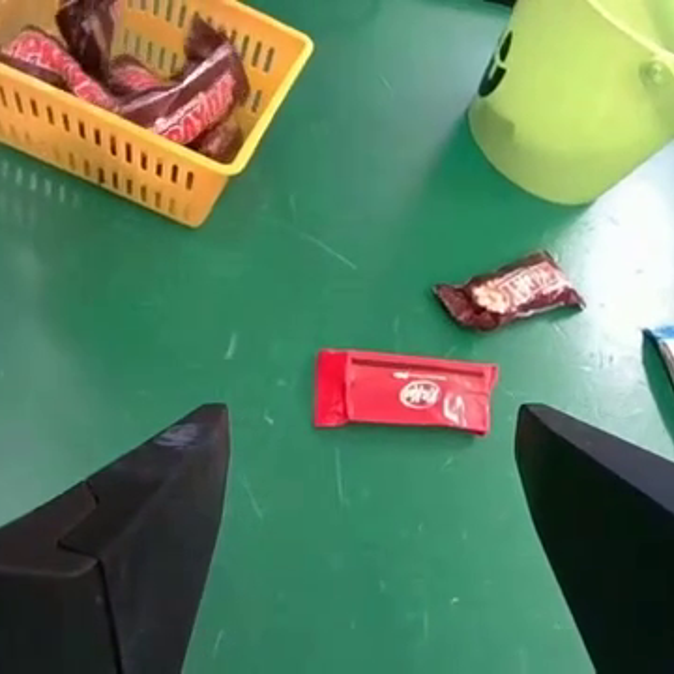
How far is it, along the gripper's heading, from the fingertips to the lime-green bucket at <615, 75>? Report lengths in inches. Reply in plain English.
Along the gripper's pointing direction, the lime-green bucket at <615, 75> lies ahead of the fingertips by 9.3in.
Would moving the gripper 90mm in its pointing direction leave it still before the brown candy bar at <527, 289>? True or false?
True.
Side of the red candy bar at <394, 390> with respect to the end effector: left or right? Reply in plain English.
Compared with the jaws, the red candy bar at <394, 390> is off to the right.
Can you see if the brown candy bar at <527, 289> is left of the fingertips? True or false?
False.
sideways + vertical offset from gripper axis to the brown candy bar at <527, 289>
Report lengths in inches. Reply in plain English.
The alignment correction needed for the brown candy bar at <527, 289> in the gripper's frame is 3.8in to the right and 1.5in down.
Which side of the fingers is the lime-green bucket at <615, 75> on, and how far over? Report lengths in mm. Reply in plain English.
Taken left-right from the claw, the lime-green bucket at <615, 75> is located 133mm to the right.
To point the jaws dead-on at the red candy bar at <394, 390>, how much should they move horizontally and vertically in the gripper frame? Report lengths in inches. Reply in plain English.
Aligning the claw with the red candy bar at <394, 390> in the gripper's frame takes 0.7in to the right and 2.5in down.
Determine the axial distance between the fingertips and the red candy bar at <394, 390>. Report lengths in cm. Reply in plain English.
Only counting the approach direction, the red candy bar at <394, 390> is forward of the fingertip plane by 15.1cm.
